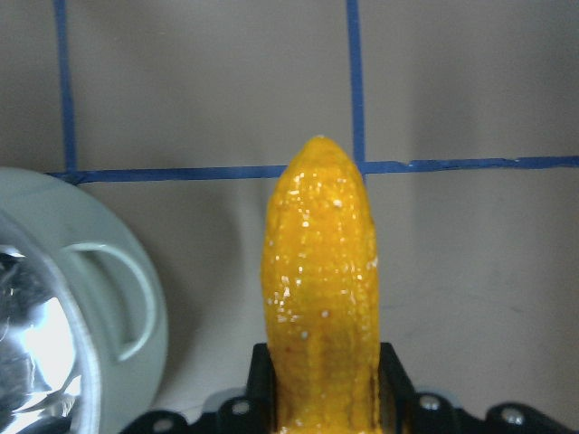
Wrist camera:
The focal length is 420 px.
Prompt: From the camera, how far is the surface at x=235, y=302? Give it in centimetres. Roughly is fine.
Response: 35

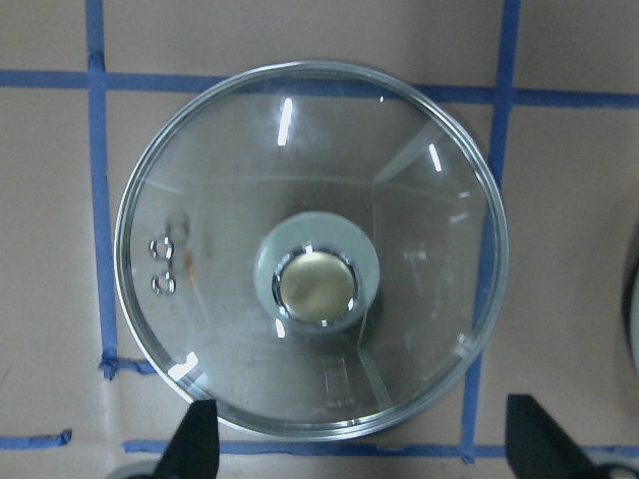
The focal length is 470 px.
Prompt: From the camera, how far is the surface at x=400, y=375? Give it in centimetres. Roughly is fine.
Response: 31

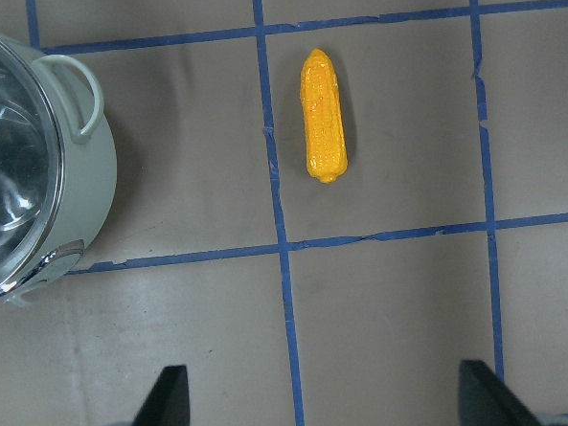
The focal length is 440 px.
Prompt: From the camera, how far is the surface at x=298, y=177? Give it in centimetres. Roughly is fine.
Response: 49

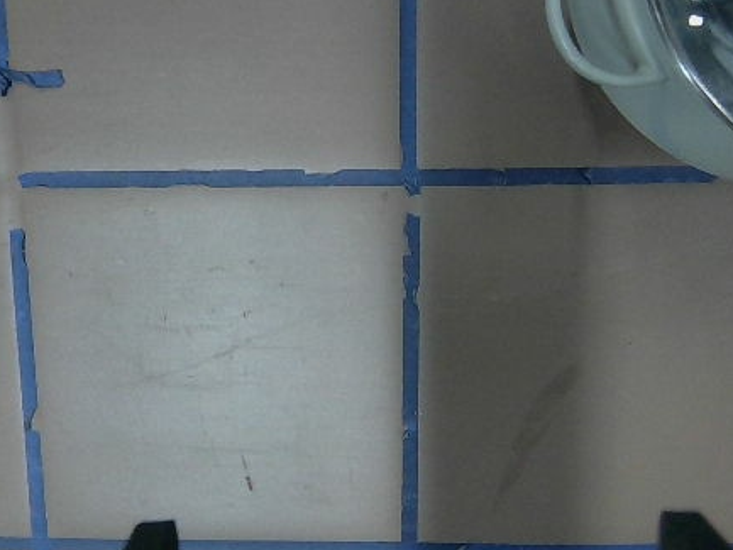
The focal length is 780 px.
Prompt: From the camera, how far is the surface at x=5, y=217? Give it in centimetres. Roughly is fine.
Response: 47

